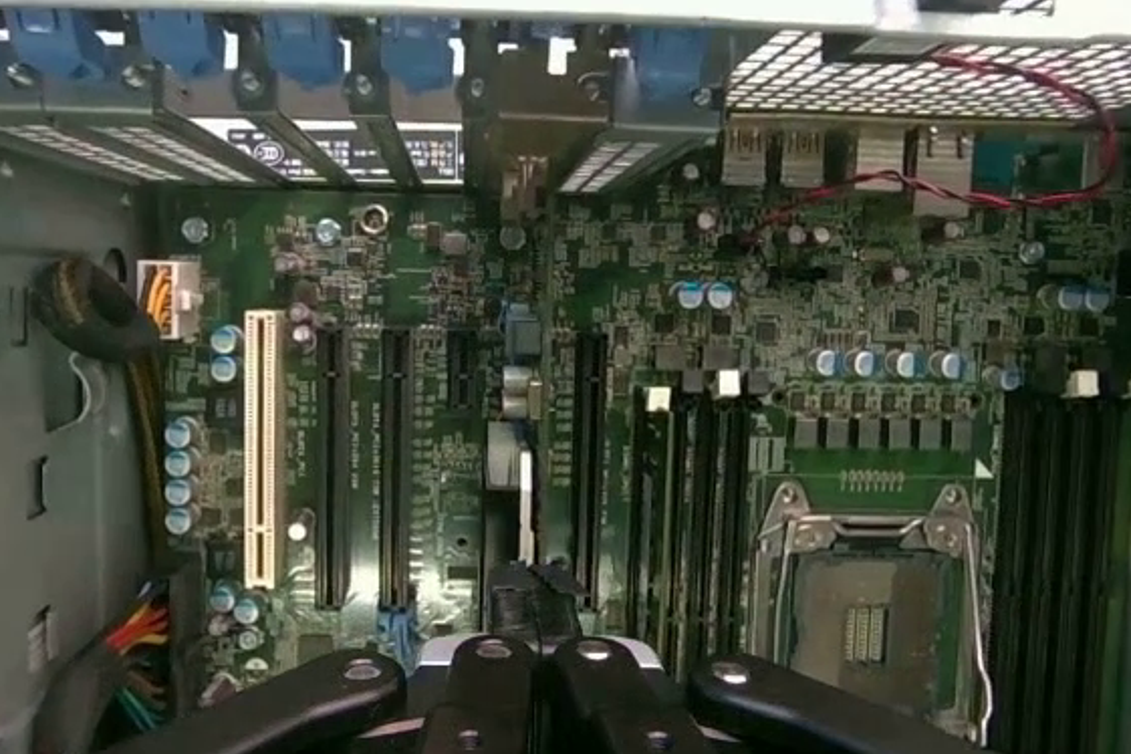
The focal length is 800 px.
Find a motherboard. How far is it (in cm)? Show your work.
Location: (716, 396)
Edge pixels: (165, 412), (1098, 458)
Size in the image = sqrt((1098 - 165)**2 + (458 - 412)**2) = 934 px
Actual size ~ 30.6 cm
Depth = focal length * actual size / size in the image = 800 * 30.6 / 934 = 26.2 cm
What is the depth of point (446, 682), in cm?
9.9
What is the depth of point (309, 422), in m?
0.253
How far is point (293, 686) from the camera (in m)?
0.095
